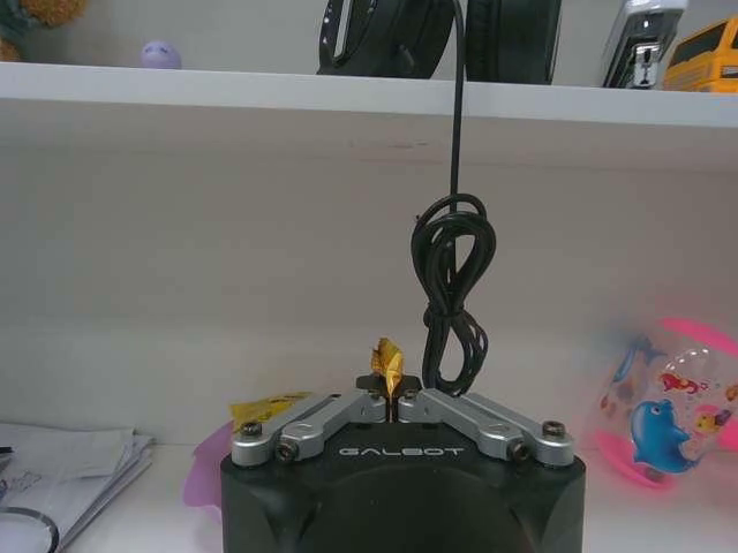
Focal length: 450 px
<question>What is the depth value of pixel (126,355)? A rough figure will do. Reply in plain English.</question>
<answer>I'd estimate 50 cm.</answer>
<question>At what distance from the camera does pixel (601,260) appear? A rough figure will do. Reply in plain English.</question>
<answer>49 cm.</answer>
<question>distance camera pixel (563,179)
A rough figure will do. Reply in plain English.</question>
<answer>Looks like 48 cm.</answer>
